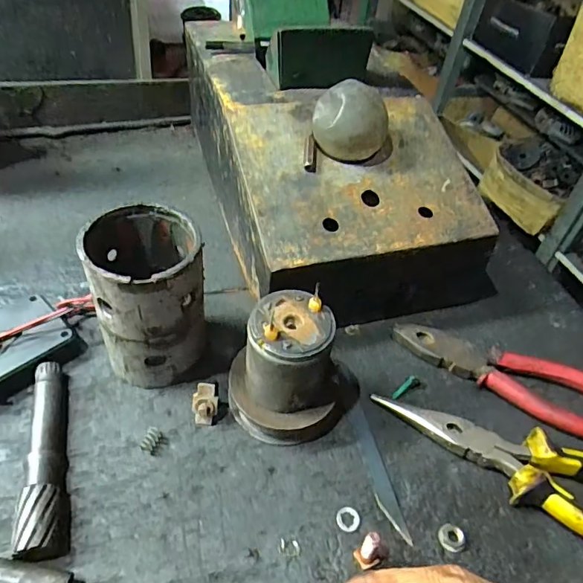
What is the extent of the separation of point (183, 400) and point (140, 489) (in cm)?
6.2

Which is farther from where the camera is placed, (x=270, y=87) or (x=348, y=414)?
(x=270, y=87)

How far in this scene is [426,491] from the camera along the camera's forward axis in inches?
11.99

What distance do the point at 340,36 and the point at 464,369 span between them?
0.277 meters

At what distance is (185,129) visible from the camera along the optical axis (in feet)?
1.950

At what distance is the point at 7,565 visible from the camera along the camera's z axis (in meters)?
0.242

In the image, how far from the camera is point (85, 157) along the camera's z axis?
535 millimetres

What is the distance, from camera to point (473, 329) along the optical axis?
0.402 m

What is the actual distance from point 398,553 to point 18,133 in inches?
21.91

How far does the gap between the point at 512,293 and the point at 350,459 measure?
0.234m

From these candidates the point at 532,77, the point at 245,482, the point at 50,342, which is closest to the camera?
the point at 245,482

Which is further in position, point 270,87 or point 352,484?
point 270,87

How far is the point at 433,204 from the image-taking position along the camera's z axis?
371 mm

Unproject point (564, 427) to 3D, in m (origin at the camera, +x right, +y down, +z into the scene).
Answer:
(0.189, 0.094, 0.338)

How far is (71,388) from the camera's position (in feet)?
1.083

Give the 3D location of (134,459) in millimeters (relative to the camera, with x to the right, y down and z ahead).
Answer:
(-96, 104, 301)

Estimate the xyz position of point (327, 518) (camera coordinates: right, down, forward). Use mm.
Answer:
(21, 134, 288)

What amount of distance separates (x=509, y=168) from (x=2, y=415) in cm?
133.1

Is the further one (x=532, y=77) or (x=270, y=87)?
(x=532, y=77)

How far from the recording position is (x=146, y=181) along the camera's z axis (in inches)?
20.29

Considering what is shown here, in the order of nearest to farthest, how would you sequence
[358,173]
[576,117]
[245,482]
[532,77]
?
1. [245,482]
2. [358,173]
3. [576,117]
4. [532,77]

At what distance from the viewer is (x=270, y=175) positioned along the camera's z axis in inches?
14.15

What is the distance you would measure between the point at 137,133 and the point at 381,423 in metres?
0.443
